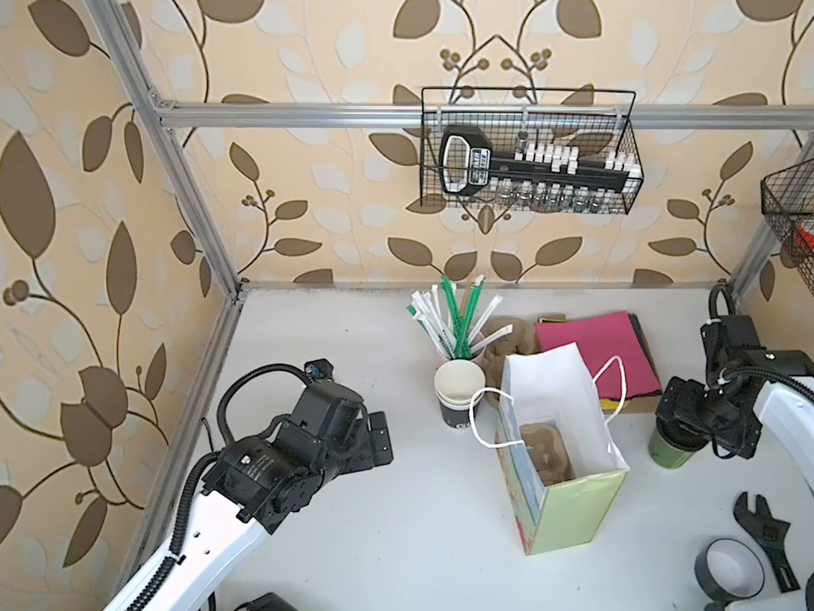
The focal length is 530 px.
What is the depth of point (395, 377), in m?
1.067
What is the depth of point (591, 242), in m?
1.170
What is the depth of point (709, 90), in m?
0.906
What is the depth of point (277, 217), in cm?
112.0
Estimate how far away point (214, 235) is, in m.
1.145
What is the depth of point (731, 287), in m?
1.243
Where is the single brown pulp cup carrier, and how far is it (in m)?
(543, 442), 0.955 m
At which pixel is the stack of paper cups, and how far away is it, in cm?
(457, 381), 91.7 cm
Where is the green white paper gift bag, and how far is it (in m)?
(563, 471), 0.900 m
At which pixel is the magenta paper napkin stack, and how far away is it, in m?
(614, 348), 1.054 m
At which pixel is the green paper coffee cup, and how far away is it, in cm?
(667, 455), 87.8 cm
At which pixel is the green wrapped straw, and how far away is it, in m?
(463, 317), 0.973 m
